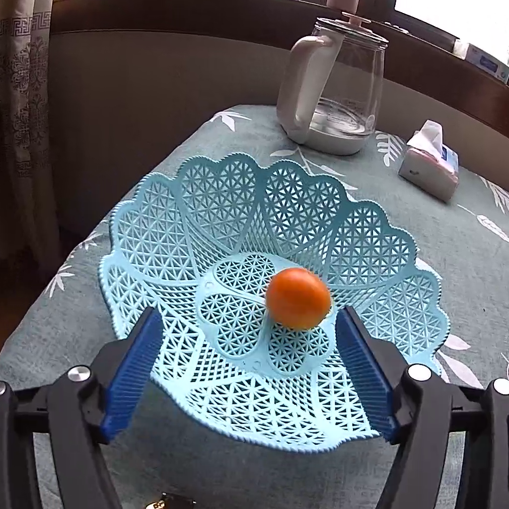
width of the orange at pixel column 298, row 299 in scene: 0.041 m
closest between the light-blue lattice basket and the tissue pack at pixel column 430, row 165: the light-blue lattice basket
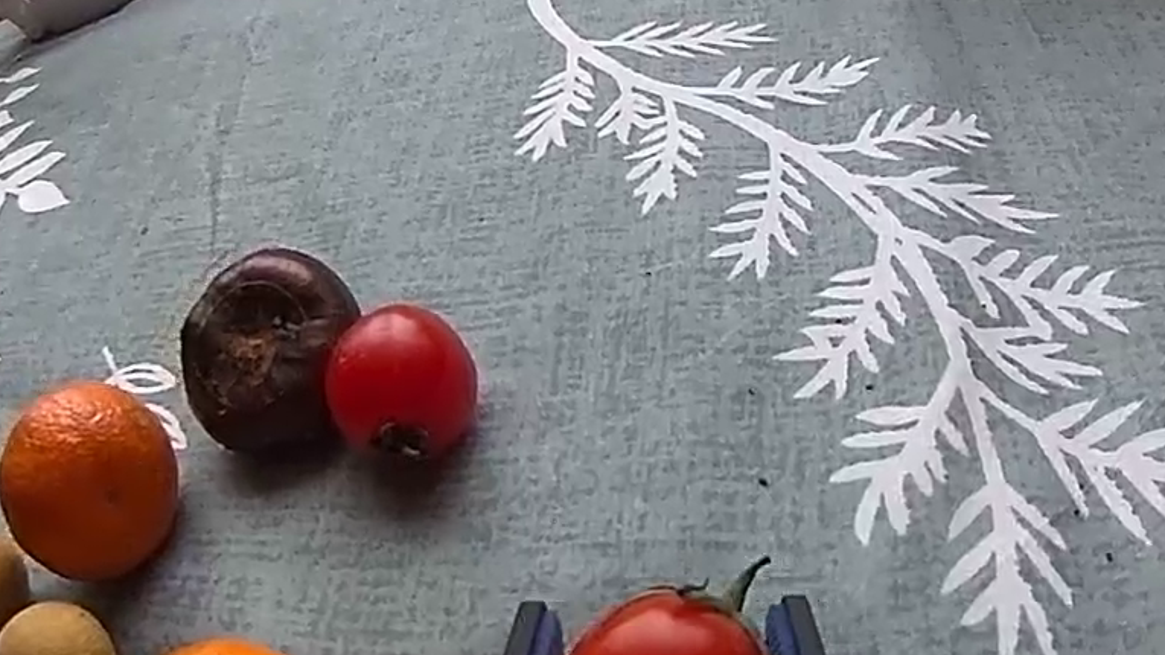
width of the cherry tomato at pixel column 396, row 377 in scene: 0.029 m
